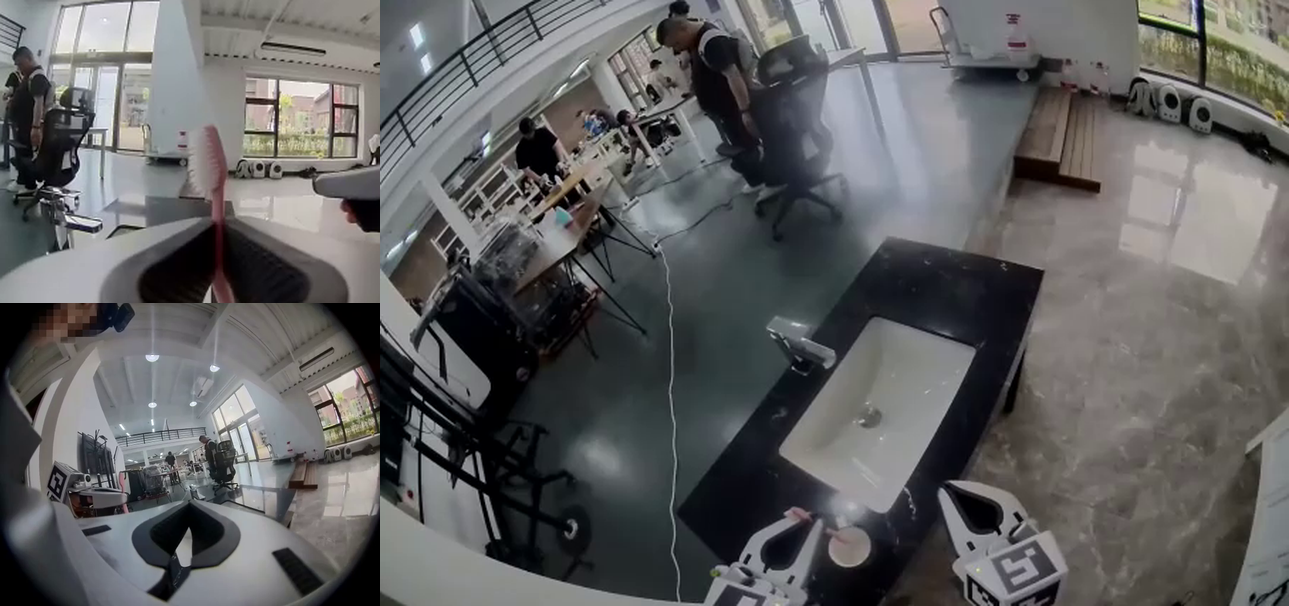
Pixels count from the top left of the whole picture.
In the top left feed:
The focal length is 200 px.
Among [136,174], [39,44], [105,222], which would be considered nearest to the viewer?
[105,222]

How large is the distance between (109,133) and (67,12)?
365.5cm

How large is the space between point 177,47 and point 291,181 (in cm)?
383.6

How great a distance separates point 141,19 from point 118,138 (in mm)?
3018

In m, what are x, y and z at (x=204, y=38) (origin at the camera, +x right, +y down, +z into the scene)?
(0.233, -2.042, 3.225)

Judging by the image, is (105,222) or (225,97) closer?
(105,222)

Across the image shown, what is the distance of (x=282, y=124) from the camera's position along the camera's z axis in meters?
4.484

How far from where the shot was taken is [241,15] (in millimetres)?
2331

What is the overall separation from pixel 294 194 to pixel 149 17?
16.454ft

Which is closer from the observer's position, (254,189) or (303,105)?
(254,189)

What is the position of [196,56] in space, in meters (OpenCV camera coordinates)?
(0.100, -1.835, 3.579)

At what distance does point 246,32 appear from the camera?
2.438m

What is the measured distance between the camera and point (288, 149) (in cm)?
457.6

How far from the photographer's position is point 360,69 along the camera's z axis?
3778 mm

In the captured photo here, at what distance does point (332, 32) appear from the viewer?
2.262 meters

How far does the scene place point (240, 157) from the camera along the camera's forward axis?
433.0 cm

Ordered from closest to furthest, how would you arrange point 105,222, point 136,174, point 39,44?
point 105,222, point 136,174, point 39,44

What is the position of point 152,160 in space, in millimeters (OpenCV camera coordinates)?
(-791, 188, 4194)

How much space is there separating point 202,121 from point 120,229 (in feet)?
12.442

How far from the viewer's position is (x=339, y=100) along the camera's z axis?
431.6 cm

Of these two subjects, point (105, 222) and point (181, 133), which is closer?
point (105, 222)

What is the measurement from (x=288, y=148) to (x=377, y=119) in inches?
110.37

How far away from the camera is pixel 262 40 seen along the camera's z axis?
8.547 feet
